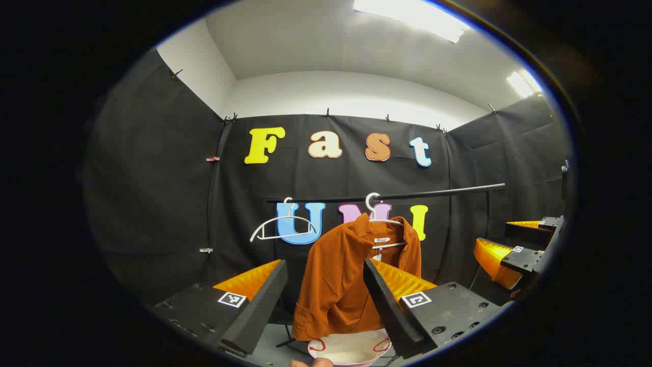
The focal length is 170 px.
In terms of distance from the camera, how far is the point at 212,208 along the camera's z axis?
37.20 inches

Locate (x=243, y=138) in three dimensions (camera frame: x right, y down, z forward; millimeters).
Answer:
(-627, -421, 1100)

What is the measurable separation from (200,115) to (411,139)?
1628 millimetres

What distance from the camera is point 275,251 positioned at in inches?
30.70

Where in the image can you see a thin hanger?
(386, 220)

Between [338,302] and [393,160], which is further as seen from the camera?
[393,160]

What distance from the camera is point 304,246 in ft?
3.211

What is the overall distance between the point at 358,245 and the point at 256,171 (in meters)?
0.913

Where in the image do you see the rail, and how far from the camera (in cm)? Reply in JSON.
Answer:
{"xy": [407, 195], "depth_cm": 44.2}

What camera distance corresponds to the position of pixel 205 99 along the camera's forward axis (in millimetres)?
1147

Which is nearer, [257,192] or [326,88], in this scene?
[257,192]

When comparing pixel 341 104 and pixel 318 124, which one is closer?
pixel 318 124

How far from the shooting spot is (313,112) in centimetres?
121.6

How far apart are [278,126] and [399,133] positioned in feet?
3.141

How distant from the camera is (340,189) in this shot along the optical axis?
1082 millimetres

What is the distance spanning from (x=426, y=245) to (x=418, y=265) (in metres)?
0.693

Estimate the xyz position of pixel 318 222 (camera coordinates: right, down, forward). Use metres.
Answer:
(-0.044, 0.262, 1.031)

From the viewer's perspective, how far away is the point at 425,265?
947mm

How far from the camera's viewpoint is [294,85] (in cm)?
157.7
